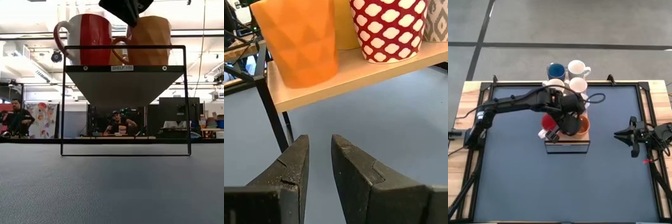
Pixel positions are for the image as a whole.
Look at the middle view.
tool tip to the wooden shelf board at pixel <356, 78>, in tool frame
Right by 4.4 cm; up by 1.3 cm; forward by 12.1 cm
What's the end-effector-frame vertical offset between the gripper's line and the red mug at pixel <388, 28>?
Up by 6.4 cm
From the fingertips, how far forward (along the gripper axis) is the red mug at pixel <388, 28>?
13.0 cm
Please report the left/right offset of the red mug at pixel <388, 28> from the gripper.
Right by 7.5 cm
